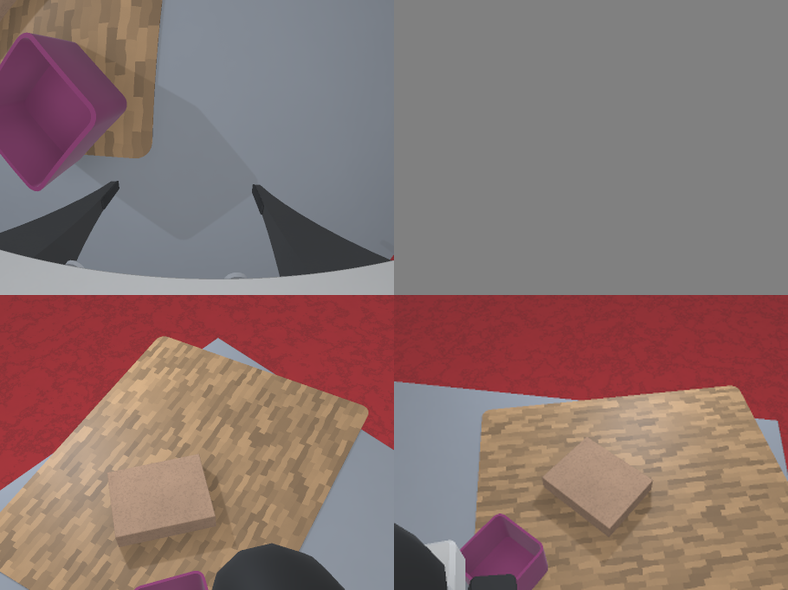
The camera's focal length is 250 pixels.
<question>Say the depth of the spot at 52,101. Measure in m. Format: JSON</question>
<answer>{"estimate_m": 0.224}</answer>
<question>I want to know how far the bin at 47,107 is from the camera. Measure in m. Format: JSON</question>
<answer>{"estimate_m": 0.226}</answer>
<question>depth of the spot at 205,104
Measure in m. Format: JSON</question>
<answer>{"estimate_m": 0.230}</answer>
<question>What is the distance between the camera and the spot at 2,177 (m)? Format: JSON</question>
<answer>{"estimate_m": 0.255}</answer>
<question>What distance is there between the bin at 47,107 and the spot at 52,101 (m)? Format: JSON</question>
<answer>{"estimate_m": 0.010}</answer>
<question>Looking at this photo, what's the depth of the spot at 307,15 (m)? Format: JSON</question>
<answer>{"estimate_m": 0.202}</answer>
